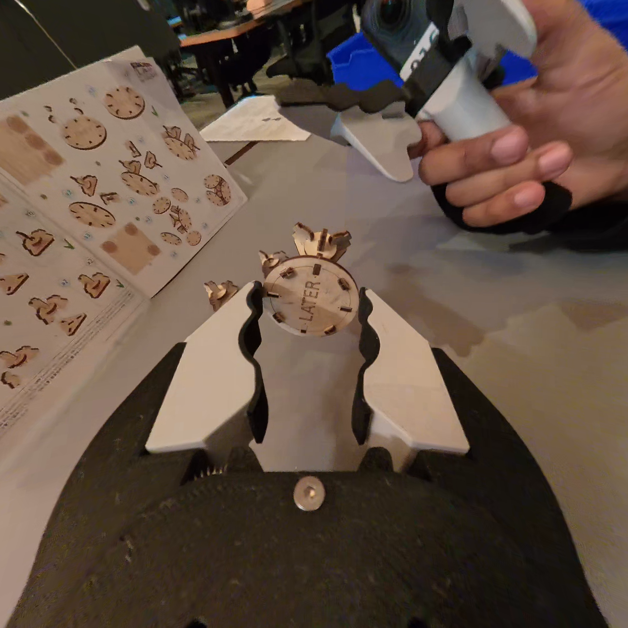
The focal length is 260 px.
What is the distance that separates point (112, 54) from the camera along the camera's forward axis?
0.26 m

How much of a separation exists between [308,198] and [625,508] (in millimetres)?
346

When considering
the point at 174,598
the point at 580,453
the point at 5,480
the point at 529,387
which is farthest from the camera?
the point at 5,480

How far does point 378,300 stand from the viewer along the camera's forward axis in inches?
4.69

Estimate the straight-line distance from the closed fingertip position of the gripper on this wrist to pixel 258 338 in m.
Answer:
0.05

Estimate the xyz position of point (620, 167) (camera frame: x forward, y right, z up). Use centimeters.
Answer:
(14.9, 17.3, 8.3)

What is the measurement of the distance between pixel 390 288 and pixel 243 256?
6.29 inches

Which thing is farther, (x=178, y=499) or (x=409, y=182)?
(x=409, y=182)

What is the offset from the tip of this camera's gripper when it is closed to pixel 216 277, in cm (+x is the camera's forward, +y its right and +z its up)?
(12.4, -10.3, 2.4)

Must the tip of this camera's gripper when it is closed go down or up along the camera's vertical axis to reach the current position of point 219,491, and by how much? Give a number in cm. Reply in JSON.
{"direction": "down", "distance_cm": 4.8}

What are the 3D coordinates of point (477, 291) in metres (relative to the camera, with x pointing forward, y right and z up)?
(0.203, 0.125, 0.017)

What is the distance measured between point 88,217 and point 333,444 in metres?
0.28

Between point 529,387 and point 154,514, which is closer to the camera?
point 154,514

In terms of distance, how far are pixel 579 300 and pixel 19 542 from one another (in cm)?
40.0

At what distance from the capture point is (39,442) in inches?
8.09

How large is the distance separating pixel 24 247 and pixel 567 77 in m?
0.36

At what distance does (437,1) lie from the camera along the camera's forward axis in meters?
0.12

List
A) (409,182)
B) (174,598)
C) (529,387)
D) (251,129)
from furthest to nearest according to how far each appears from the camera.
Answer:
1. (251,129)
2. (409,182)
3. (529,387)
4. (174,598)

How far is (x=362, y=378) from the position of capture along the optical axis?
0.08 m

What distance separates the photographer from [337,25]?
167.0 centimetres

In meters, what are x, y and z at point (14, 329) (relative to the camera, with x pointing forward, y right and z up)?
(0.196, -0.222, -0.012)

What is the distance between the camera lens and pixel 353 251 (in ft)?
0.84

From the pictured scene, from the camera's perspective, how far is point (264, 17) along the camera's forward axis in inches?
63.42

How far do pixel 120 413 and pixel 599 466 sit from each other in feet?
0.68

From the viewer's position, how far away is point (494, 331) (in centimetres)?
18.2

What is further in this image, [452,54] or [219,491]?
[452,54]

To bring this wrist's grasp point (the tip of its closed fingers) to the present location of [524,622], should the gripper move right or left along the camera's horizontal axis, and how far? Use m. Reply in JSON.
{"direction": "right", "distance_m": 0.030}
